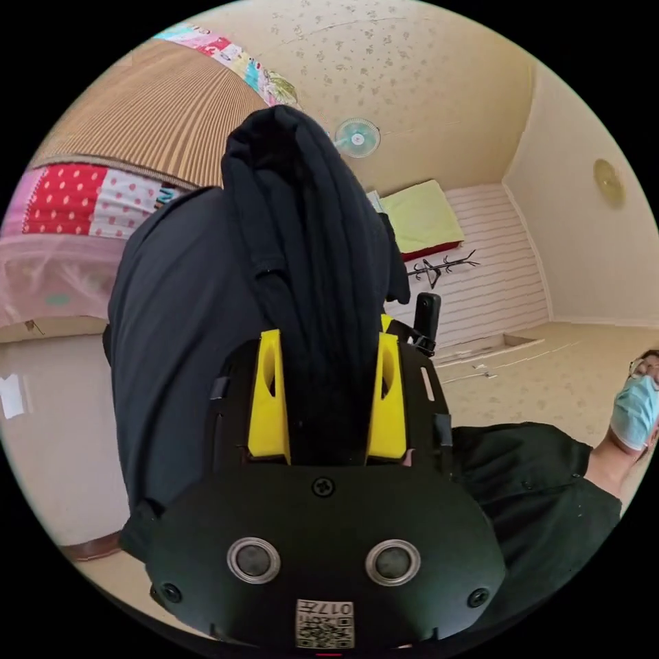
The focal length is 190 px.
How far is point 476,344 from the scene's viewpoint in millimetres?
2579

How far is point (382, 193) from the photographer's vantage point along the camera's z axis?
2.495m

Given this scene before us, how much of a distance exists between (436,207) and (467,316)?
1.740m

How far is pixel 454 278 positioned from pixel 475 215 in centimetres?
121.3

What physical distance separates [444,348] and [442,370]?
133.0 centimetres

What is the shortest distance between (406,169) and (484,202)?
157.4 cm

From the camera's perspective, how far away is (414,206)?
7.678 feet

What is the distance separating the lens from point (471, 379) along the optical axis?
4.377ft

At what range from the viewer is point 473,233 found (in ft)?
7.821

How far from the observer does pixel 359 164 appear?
6.083ft

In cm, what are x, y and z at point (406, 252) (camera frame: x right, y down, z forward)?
(105.1, -122.4, 250.5)

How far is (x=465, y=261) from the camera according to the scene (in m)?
2.389

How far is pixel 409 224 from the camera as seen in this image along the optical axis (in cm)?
242.3

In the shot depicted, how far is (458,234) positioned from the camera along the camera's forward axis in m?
2.184

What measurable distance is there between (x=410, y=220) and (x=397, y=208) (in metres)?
0.272

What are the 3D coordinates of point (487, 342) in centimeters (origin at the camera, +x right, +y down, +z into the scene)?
(244.4, 8.3, 250.6)

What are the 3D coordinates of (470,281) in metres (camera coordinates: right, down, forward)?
(2.181, -0.888, 2.549)
